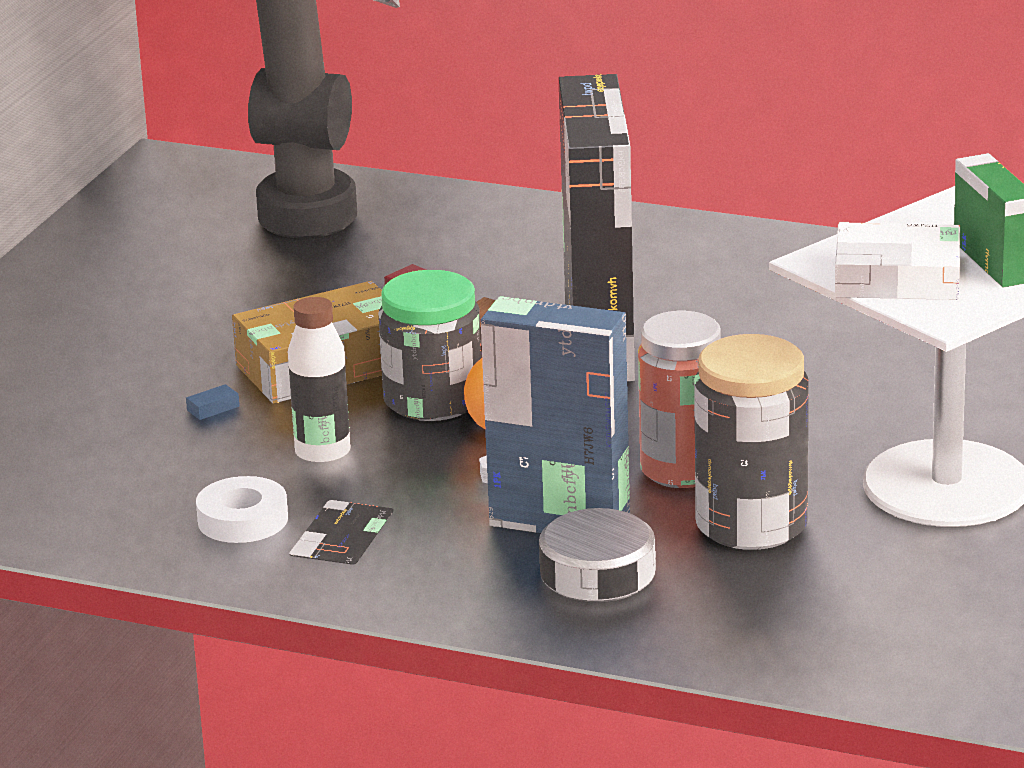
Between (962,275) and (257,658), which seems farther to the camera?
(257,658)

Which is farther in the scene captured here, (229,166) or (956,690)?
(229,166)

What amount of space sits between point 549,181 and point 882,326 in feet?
8.031

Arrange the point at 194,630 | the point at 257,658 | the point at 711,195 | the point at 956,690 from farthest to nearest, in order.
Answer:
the point at 711,195
the point at 257,658
the point at 194,630
the point at 956,690

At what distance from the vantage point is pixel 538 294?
290.3 centimetres

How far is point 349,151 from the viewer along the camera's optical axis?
17.637ft

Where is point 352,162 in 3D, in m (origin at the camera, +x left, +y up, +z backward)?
(0.253, 0.351, -5.337)

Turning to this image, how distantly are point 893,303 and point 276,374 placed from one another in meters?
0.556

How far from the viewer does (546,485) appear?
2.518 metres

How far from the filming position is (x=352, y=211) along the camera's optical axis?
9.957 ft

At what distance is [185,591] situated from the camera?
97.75 inches

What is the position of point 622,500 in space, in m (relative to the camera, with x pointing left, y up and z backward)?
(-0.083, -0.088, -2.527)

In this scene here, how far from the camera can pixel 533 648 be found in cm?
239.7

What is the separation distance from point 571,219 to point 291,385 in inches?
10.30

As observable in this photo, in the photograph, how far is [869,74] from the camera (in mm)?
5584

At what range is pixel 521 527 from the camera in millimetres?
2543

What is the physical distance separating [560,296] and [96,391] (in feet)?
1.354

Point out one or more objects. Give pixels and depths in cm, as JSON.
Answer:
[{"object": "can", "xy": [597, 555], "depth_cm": 244.0}, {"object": "box", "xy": [990, 217], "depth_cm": 244.5}]
